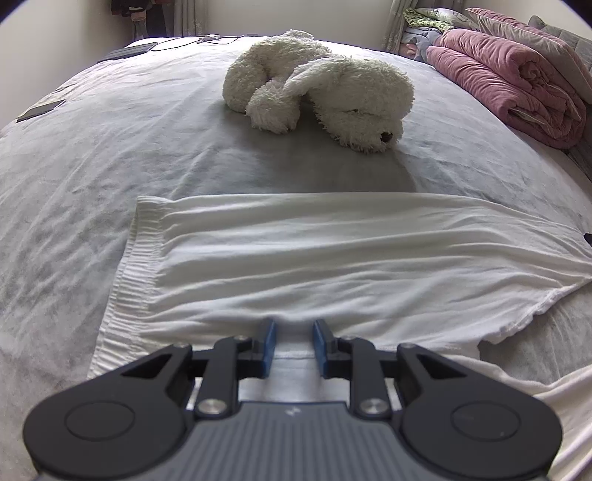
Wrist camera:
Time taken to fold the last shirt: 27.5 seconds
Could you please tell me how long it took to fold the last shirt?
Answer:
It took 27.5 seconds to fold the last shirt.
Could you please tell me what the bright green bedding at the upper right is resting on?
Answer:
The bedding is pink, and it's on the bed.
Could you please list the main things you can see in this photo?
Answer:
I can see a white garment, a fluffy white plush toy, folded pink bedding and dark flat devices on a bed with a grey sheet.
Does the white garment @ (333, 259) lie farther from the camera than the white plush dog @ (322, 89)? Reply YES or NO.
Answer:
NO
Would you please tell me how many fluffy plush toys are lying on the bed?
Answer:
There is one fluffy plush toy on the bed.
